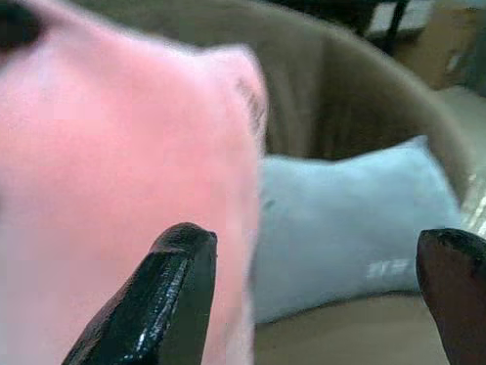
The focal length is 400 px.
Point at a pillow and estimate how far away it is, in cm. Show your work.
Position in the image: (343, 222)
Edge pixels: (343, 161), (361, 296)
Apparent span = √((361 - 343)² + (296 - 161)²) = 136 px
True span ≈ 19.2 cm
Distance = focal length × true span / apparent span = 400 × 19.2 / 136 = 56.5 cm
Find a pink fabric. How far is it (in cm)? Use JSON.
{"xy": [110, 127], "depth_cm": 21.8}
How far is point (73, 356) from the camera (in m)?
0.061
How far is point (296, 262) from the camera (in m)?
0.500
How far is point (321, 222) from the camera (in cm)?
51.6
